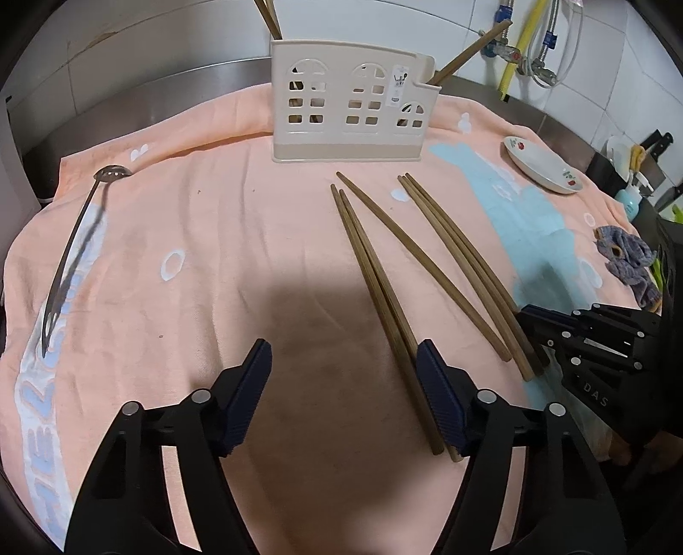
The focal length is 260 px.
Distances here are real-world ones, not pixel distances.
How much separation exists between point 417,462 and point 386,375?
5.5cm

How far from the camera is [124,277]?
15.6 centimetres

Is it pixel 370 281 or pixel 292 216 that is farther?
pixel 292 216

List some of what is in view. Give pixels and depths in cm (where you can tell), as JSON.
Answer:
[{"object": "utensil holder", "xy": [350, 115], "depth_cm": 24.2}, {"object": "ladle", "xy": [66, 254]}, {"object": "towel", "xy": [222, 238], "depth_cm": 19.1}, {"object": "dish", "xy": [542, 164], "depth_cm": 39.0}, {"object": "worktop", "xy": [141, 102]}]

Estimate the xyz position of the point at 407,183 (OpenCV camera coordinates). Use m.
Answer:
(0.069, -0.100, 0.268)

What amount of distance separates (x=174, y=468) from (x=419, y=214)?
27.4cm

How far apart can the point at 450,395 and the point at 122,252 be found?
255mm

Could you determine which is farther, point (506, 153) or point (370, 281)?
point (506, 153)

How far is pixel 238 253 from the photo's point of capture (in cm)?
18.4

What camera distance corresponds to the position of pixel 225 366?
0.134 m

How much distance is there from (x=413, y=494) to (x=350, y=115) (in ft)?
1.052

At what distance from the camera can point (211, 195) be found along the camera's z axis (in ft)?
0.732

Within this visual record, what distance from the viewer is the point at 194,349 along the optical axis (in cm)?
13.5

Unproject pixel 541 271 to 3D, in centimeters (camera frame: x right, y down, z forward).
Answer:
(20.2, -0.4, 21.3)

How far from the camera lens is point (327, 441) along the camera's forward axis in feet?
0.382

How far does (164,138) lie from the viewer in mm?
258

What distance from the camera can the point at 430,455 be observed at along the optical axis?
11.4cm

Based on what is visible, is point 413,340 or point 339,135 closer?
point 413,340
